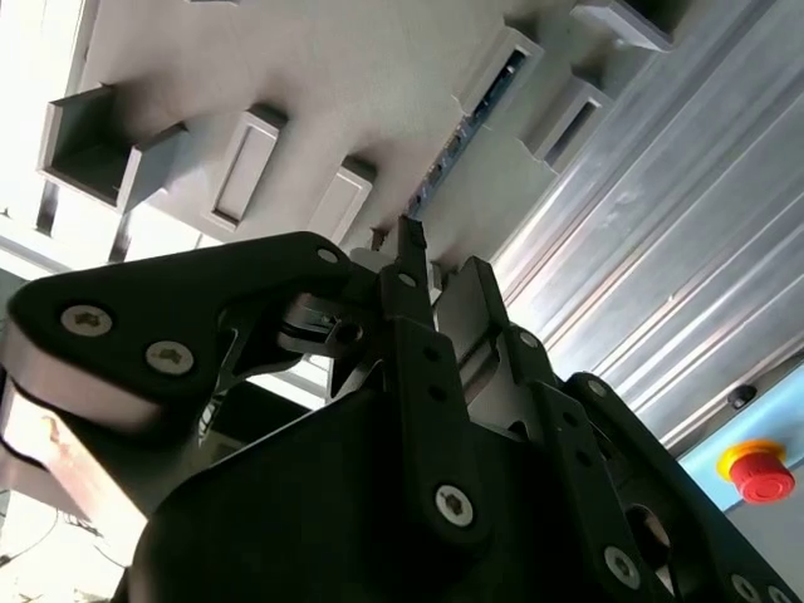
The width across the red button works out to 27mm.
